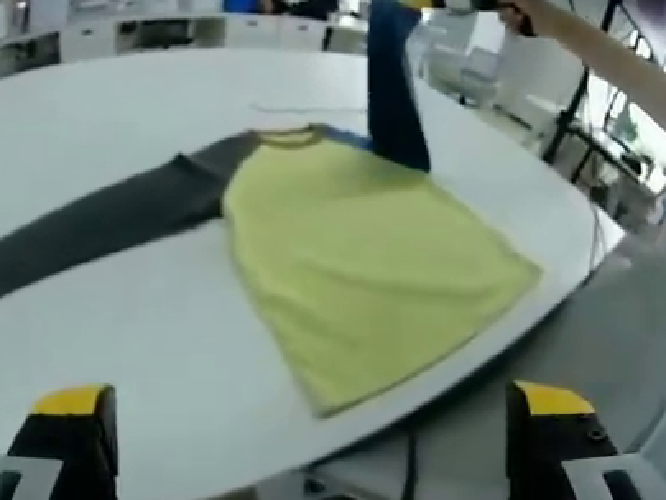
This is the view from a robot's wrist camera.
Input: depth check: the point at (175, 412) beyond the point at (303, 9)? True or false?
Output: False.
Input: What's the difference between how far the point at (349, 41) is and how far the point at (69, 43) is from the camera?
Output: 165.3 cm.
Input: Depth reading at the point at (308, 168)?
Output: 49.4 cm.
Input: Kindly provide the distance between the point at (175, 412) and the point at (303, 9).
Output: 291.1 cm.
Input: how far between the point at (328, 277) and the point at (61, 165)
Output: 41.5 cm.
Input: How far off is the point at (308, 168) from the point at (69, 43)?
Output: 224.9 cm.
